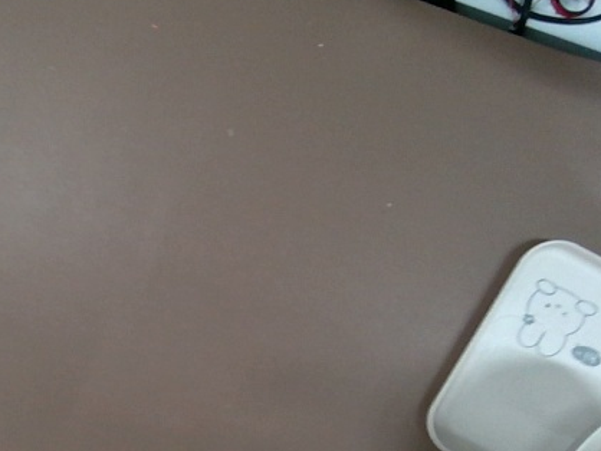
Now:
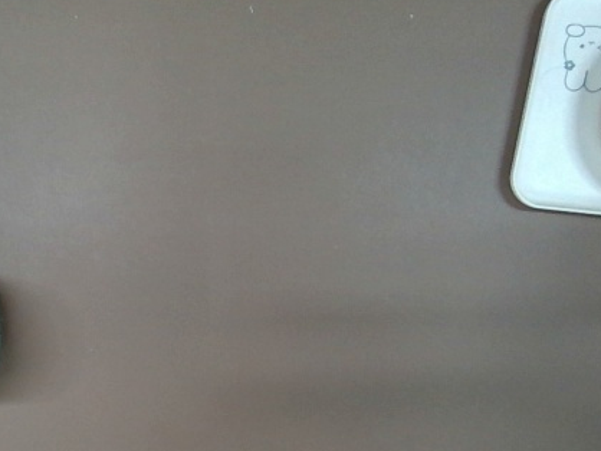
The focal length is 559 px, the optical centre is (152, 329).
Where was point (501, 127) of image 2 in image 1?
[440, 352]
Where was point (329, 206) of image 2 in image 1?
[237, 361]
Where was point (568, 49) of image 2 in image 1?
[533, 303]
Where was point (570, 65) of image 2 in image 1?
[529, 319]
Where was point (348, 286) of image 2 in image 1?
[225, 450]
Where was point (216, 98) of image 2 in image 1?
[162, 205]
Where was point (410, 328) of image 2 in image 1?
out of view
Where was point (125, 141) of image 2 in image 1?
[54, 211]
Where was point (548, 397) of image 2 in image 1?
out of view
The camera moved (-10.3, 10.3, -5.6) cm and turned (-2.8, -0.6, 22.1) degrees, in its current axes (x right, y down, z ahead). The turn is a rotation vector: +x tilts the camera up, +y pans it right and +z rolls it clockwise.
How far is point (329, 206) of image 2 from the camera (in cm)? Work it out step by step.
Match in image 1: (237, 361)
Lens distortion: small
Corrected for the turn = (237, 361) rotated by (2.8, 0.6, -22.1) degrees = (243, 299)
Disparity in y = 299 - 206 = 93 px
Pixels from centre = 299 - 329 = -30 px
Depth = (focal length * move down - pixels from centre * move ahead) / disparity = (559 * 10.3 - (-30) * (-5.6)) / 93 = (5757.7 - 168) / 93 = 5589.7 / 93 = 60.1 cm
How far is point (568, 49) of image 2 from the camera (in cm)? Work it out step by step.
Match in image 1: (533, 303)
Lens distortion: small
Corrected for the turn = (533, 303) rotated by (2.8, 0.6, -22.1) degrees = (502, 131)
Disparity in y = 131 - 49 = 82 px
Pixels from centre = 131 - 329 = -198 px
Depth = (focal length * move down - pixels from centre * move ahead) / disparity = (559 * 10.3 - (-198) * (-5.6)) / 82 = (5757.7 - 1108.8) / 82 = 4648.9 / 82 = 56.7 cm
